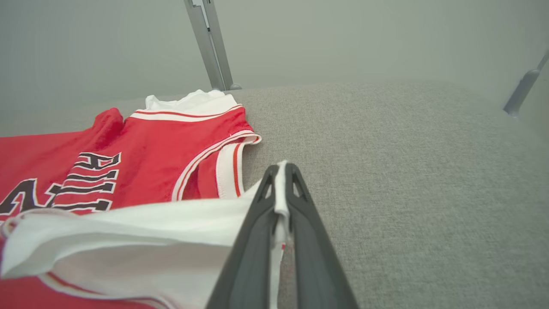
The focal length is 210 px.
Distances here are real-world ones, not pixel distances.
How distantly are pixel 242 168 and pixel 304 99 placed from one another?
165mm

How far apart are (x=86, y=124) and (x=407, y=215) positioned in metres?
0.440

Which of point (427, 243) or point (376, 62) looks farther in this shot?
point (376, 62)

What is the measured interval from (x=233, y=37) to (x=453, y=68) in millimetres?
670

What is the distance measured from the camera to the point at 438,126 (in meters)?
0.244

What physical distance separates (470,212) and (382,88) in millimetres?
227

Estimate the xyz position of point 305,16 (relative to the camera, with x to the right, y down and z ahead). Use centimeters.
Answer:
(8.5, -36.8, 56.6)

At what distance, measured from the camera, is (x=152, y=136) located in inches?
10.00

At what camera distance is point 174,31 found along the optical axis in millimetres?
598

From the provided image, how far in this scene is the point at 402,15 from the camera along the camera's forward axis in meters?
0.550

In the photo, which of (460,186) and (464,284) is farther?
(460,186)

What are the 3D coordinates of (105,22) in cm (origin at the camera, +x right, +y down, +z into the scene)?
(-47.9, -36.8, 58.1)

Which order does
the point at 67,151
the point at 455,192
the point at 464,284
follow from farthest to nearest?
the point at 67,151 > the point at 455,192 > the point at 464,284

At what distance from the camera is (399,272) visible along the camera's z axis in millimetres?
137

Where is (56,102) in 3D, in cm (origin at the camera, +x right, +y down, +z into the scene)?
(-81.2, -18.6, 75.8)

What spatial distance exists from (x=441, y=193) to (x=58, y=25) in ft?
3.164

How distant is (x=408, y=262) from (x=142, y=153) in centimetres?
26.3

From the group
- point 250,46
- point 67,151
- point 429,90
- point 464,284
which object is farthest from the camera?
point 250,46

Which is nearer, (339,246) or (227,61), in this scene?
(339,246)

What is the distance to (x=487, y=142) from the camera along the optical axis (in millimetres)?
221

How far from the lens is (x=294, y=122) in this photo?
26.8 centimetres

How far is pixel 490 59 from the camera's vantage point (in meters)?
0.599

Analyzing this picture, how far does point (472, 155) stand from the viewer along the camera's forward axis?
207 mm
